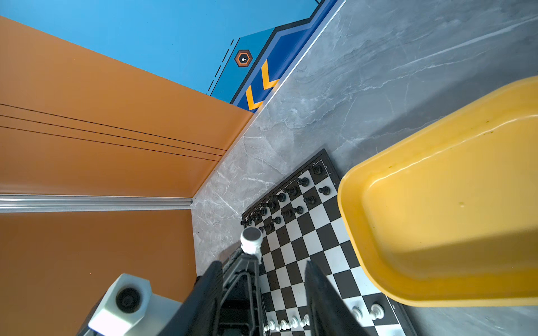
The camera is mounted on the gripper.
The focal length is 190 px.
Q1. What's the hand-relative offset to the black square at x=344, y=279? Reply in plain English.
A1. That's 13.8 cm right, 21.3 cm down and 13.4 cm forward.

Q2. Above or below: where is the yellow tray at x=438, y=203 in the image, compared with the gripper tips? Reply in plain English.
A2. The yellow tray at x=438, y=203 appears above the gripper tips in the image.

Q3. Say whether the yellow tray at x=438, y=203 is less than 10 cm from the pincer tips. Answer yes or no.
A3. No.

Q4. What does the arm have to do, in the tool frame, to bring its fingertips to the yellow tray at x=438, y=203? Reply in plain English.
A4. In the end effector's own frame, reaching the yellow tray at x=438, y=203 takes a move of 23.3 cm right, 6.9 cm down and 13.5 cm forward.

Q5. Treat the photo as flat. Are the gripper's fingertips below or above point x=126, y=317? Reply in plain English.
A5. The gripper's fingertips appear above point x=126, y=317 in the photo.

